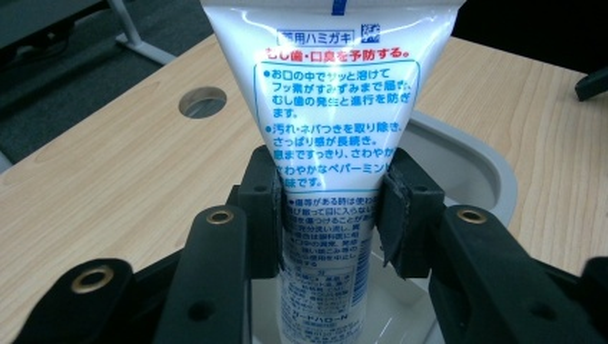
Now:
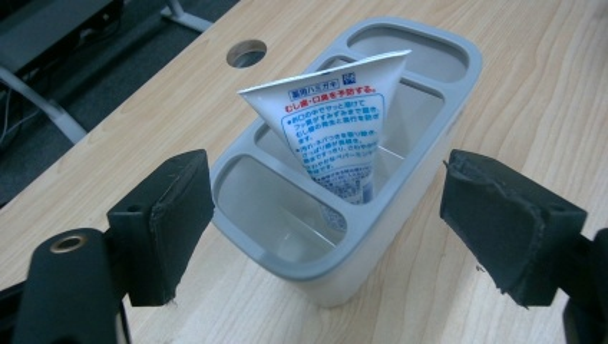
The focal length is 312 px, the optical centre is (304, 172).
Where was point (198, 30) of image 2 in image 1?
[156, 61]
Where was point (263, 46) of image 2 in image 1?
[222, 95]
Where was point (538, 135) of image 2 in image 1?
[523, 223]
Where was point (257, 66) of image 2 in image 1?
[214, 118]
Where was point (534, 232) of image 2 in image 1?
on the gripper
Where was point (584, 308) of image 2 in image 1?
on the gripper
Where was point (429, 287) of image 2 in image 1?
out of view
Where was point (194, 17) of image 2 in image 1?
[152, 47]
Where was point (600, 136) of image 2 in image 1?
[584, 229]
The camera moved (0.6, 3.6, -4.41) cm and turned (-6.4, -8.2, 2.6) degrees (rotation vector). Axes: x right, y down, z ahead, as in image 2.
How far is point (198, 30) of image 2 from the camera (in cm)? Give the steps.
Match in image 1: (156, 61)
Lens distortion: small
With the camera's turn undone = (156, 61) rotated by (6.4, 8.2, -2.6) degrees = (197, 34)
Parallax in y = 34 − 30 = 4 px, too small to triangulate
Estimated depth ≈ 153.1 cm
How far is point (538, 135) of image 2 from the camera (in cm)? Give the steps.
Match in image 1: (523, 223)
Lens distortion: small
With the camera's turn undone = (523, 223) rotated by (6.4, 8.2, -2.6) degrees = (596, 180)
Parallax in x = 596 − 538 = 58 px
Pixels from centre = 596 − 304 = 292 px
Depth = (focal length × move right − pixels from centre × move ahead) ÷ parallax = (312 × 0.6 − 292 × (-4.41)) ÷ 58 = (187.2 − (-1287.72)) ÷ 58 = 1474.92 ÷ 58 = 25.4 cm
